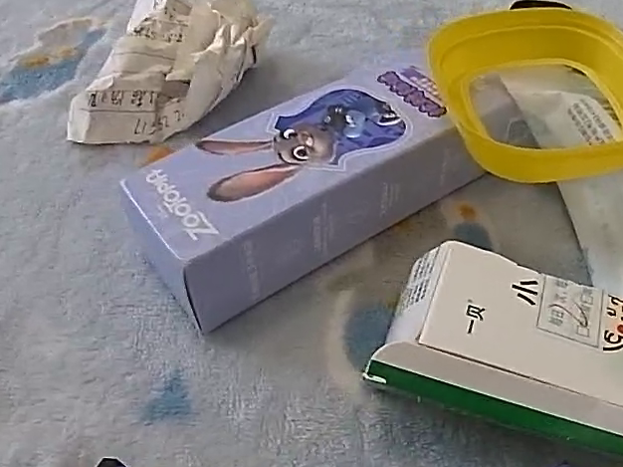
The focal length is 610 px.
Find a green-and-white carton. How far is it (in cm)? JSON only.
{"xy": [490, 338], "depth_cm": 14.6}
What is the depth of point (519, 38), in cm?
18.6
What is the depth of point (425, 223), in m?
0.203
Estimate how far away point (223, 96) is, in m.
0.219
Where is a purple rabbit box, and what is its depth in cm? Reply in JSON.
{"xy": [269, 198], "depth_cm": 16.4}
